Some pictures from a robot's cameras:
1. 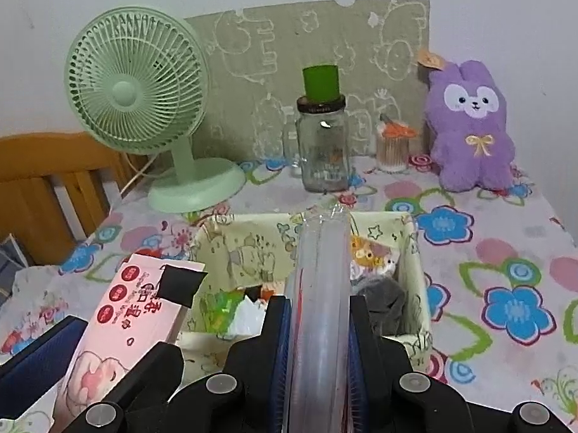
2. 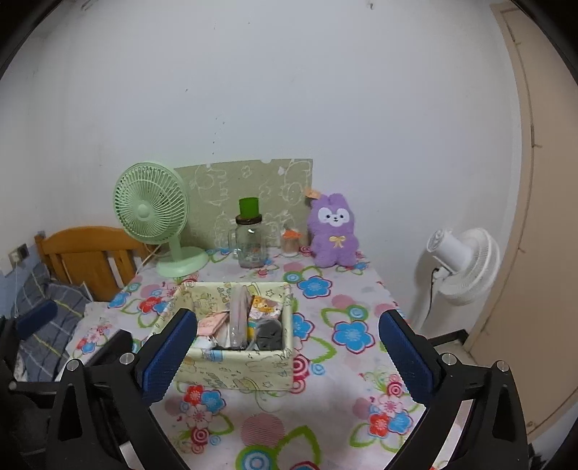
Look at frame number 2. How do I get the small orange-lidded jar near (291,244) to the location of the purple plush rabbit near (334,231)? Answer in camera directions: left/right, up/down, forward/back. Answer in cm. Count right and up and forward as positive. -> (+11.8, +3.5, -5.6)
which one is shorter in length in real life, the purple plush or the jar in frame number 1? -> jar
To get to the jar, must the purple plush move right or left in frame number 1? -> left
